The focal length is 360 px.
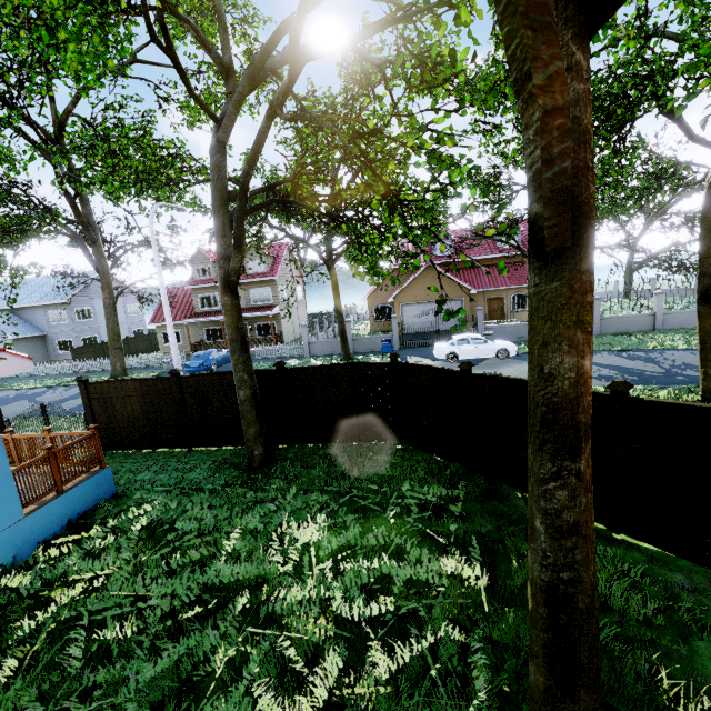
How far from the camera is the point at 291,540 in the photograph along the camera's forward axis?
21.9ft

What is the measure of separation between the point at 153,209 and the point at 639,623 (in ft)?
57.3

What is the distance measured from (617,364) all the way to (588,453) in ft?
56.5

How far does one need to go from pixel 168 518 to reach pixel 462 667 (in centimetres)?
610

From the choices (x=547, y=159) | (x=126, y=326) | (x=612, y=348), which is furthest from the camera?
(x=126, y=326)

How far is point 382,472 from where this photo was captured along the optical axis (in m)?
8.65

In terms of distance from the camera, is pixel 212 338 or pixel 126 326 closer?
pixel 212 338

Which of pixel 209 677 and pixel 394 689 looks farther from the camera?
pixel 209 677

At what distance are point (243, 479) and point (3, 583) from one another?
4.36 metres

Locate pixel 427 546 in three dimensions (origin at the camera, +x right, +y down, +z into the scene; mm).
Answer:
(1264, 3360, 6270)

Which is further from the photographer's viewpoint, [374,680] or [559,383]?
[374,680]

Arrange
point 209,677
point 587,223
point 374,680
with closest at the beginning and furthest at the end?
point 587,223 → point 374,680 → point 209,677

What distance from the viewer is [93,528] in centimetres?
768

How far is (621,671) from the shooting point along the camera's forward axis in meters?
4.05

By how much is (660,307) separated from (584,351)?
27232 mm

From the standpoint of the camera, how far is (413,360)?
72.2ft

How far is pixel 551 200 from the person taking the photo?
238cm

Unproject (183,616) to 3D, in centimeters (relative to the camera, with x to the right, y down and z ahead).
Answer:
(-243, 369, 503)

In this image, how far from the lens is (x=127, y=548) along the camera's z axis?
21.8 feet

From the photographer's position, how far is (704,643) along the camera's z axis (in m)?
4.14

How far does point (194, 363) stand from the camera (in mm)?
23688

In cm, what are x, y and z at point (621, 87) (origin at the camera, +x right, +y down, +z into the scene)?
(677, -682, 904)

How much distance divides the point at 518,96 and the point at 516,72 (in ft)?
0.40
